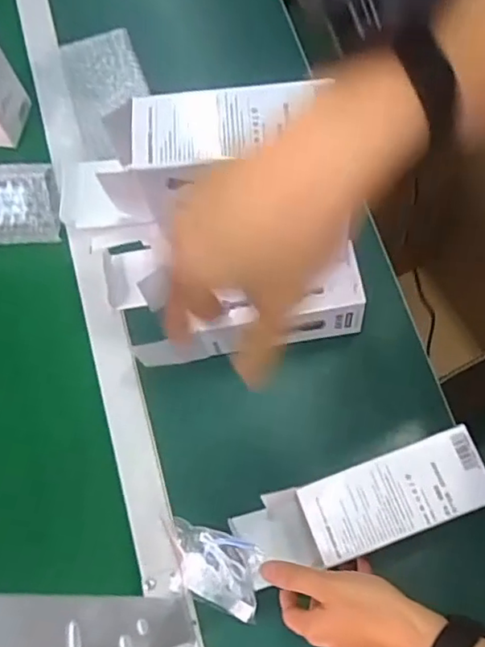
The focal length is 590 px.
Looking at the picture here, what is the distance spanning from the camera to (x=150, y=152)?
482mm

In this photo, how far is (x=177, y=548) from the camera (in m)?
0.54

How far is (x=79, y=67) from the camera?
0.80 metres

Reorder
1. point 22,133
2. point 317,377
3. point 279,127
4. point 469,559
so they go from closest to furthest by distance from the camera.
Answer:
point 279,127 → point 469,559 → point 317,377 → point 22,133

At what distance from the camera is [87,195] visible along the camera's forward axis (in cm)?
55.8

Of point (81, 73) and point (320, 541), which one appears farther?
point (81, 73)

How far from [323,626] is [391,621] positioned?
5.6 cm

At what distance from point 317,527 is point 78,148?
0.52 m

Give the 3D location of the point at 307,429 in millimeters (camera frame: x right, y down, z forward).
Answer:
(71, 115, 620)

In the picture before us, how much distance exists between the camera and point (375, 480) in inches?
19.55

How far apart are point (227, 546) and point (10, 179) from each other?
0.45 meters

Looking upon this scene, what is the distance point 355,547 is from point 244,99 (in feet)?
1.22

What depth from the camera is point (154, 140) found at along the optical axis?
1.598 feet

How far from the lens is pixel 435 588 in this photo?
1.738 ft

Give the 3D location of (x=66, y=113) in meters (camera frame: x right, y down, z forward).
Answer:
(-0.205, -0.242, 0.776)

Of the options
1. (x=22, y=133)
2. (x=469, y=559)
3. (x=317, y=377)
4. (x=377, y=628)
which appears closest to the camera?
(x=377, y=628)

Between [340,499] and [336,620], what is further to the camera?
[340,499]

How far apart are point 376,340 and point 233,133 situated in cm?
26.2

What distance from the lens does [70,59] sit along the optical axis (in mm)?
801

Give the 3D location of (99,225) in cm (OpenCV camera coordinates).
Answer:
(-12.1, -8.0, 54.6)

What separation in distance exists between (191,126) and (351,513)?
1.112 ft

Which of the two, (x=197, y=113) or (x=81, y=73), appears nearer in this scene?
(x=197, y=113)

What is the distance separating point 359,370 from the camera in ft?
2.05
